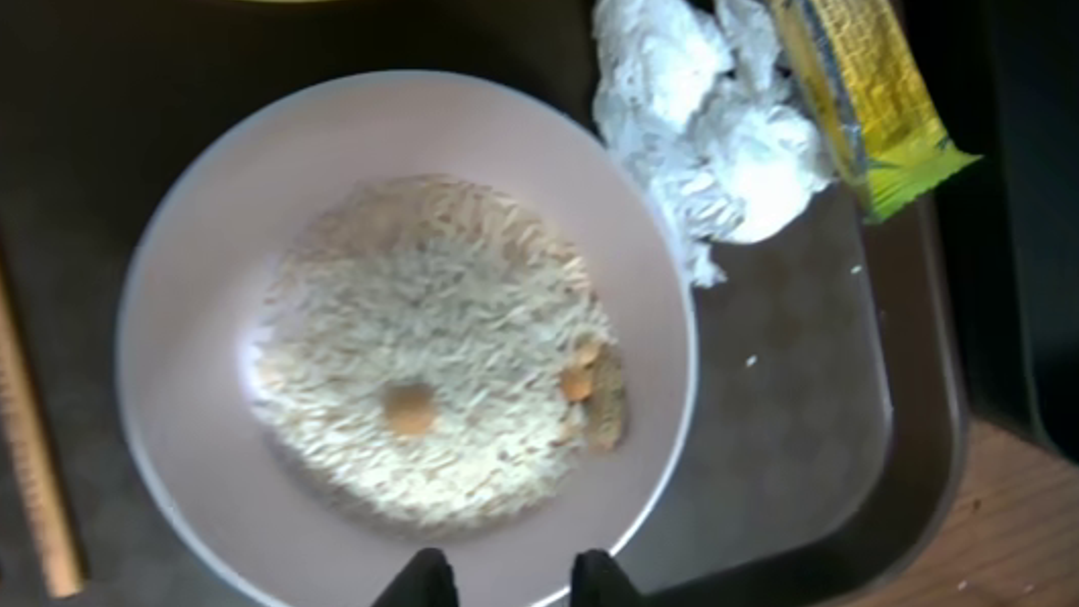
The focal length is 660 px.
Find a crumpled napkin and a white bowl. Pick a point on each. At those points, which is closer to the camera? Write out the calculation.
Crumpled napkin: at (703, 108), depth ≈ 16.4 cm
White bowl: at (182, 292), depth ≈ 13.9 cm
Compare the depths: 13.9 < 16.4
Closer: white bowl
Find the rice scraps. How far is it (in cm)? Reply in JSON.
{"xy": [428, 353], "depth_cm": 16.6}
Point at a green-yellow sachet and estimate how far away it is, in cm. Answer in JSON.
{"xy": [858, 88], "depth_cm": 14.8}
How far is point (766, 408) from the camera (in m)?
0.20
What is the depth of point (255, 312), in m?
0.17
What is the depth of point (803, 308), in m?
0.19
